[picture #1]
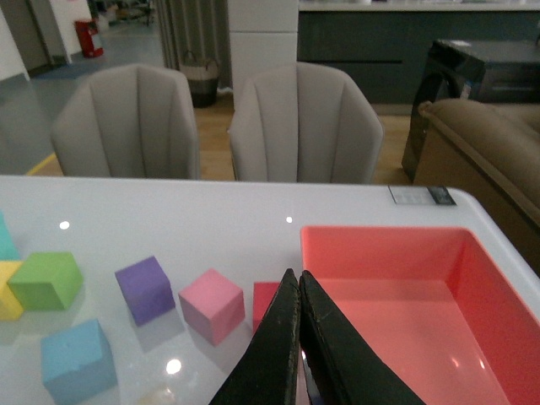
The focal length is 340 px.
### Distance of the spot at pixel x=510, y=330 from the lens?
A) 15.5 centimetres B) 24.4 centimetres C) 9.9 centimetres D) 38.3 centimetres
D

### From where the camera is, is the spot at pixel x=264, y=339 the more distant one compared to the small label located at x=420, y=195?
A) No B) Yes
A

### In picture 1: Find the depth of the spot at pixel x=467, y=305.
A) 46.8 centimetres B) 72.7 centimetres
A

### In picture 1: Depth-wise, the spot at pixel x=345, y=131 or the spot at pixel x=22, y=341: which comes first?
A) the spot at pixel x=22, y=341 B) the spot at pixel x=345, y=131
A

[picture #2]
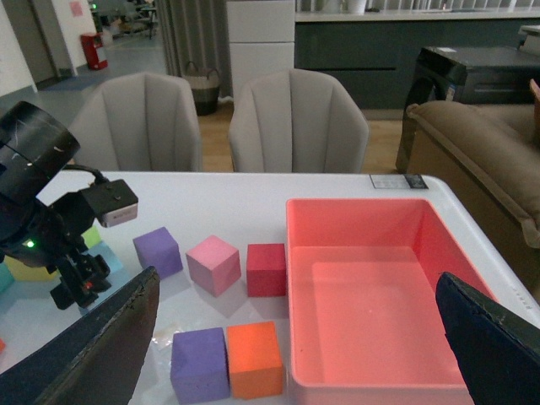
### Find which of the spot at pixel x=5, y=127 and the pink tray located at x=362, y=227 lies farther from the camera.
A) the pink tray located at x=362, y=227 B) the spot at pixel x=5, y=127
A

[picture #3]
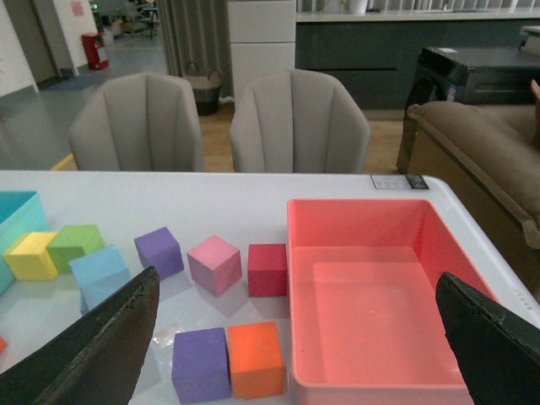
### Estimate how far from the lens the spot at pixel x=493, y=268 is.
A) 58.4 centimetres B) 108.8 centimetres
A

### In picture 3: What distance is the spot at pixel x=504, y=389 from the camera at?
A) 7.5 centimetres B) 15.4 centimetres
A

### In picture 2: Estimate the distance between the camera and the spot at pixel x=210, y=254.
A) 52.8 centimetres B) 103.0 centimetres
A

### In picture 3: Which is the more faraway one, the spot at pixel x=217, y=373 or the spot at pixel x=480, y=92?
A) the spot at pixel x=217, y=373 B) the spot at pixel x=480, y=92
B

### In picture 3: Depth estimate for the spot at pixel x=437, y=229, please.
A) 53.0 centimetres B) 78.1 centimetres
A

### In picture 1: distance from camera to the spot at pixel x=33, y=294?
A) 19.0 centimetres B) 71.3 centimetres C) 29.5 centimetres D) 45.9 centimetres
D

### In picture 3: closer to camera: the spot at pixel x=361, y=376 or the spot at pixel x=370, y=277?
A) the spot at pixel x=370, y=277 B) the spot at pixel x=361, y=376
B

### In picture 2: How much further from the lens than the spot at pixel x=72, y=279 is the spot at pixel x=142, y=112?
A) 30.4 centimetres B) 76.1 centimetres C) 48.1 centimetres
B

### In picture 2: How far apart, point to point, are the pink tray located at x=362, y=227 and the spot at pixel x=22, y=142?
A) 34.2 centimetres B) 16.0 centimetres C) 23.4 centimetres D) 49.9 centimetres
D

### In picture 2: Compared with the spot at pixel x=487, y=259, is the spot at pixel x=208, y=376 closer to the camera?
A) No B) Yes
B

